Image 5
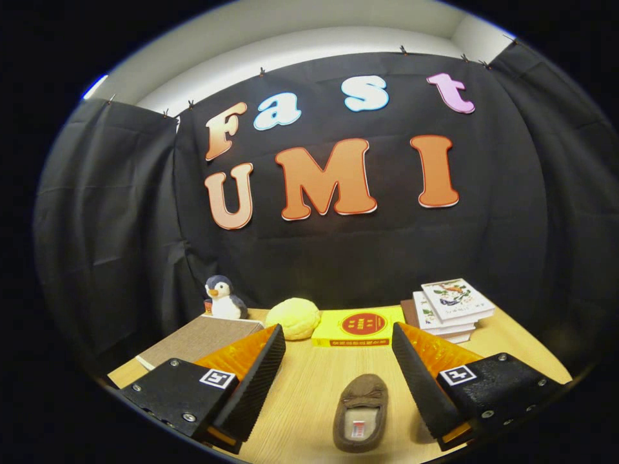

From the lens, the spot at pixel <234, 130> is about 0.876 m away.
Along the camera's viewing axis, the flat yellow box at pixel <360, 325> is 0.510 m out.
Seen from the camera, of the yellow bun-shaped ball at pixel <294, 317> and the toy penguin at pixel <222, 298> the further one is the toy penguin.
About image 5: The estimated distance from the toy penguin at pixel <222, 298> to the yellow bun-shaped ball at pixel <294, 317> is 0.289 m.
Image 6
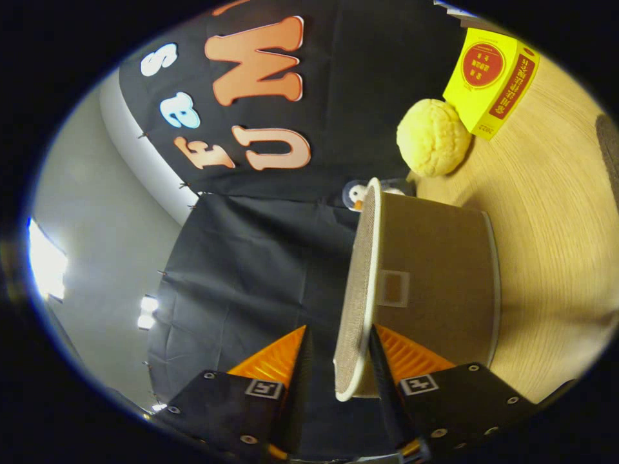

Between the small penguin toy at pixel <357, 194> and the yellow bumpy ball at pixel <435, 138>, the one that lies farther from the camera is the small penguin toy.
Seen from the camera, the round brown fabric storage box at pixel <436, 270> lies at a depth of 0.169 m.
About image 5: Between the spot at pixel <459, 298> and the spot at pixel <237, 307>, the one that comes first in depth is the spot at pixel <459, 298>.
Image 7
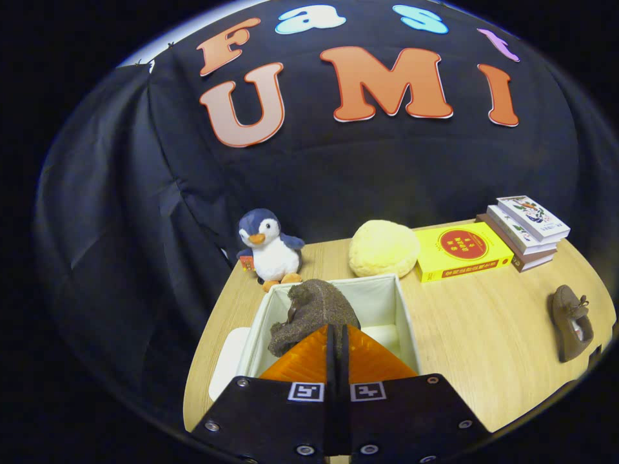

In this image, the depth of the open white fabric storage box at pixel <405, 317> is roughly 0.205 m.
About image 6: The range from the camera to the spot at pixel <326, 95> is 0.486 m.
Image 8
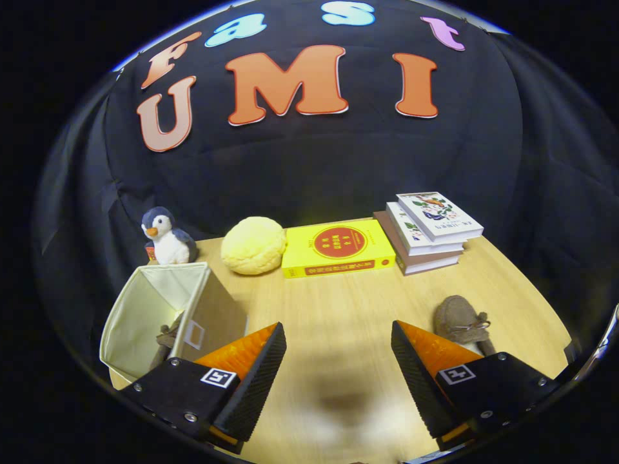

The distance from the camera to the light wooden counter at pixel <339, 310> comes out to 0.372 m.
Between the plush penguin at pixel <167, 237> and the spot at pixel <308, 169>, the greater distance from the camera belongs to the spot at pixel <308, 169>.
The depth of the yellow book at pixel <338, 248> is 0.485 m.
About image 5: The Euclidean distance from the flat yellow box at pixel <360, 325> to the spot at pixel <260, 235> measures 0.558 m.
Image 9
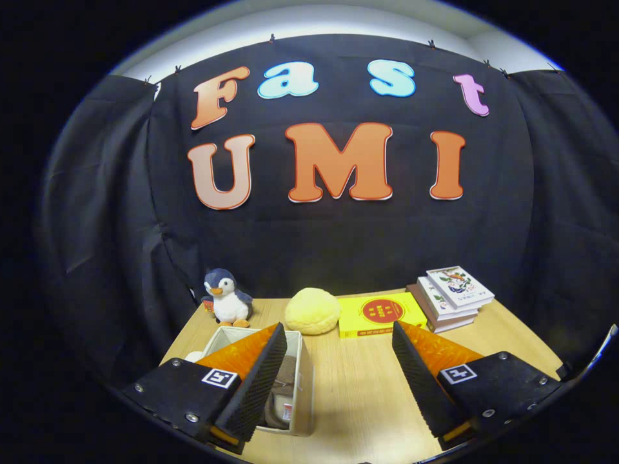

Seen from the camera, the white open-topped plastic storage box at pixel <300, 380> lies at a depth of 0.271 m.
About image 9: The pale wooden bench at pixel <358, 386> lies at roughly 0.338 m from the camera.
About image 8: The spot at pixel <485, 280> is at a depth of 0.354 m.
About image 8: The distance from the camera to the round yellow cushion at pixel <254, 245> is 0.442 m.
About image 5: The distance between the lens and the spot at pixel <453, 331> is 0.367 m.
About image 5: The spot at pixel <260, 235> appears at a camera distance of 0.862 m.
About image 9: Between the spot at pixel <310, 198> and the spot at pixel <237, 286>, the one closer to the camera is the spot at pixel <310, 198>.
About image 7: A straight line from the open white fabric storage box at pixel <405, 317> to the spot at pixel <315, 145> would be 0.562 m long.
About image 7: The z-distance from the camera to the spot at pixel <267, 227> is 0.466 m.
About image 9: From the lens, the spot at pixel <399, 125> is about 0.602 m away.
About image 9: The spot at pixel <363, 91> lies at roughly 0.573 m from the camera.
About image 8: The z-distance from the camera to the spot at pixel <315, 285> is 0.443 m.
